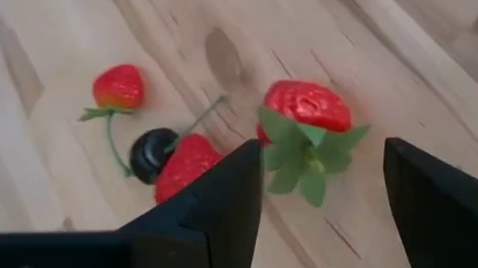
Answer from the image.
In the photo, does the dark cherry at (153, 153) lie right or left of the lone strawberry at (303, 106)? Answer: Left
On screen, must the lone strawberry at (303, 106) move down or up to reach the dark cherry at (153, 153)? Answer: Down
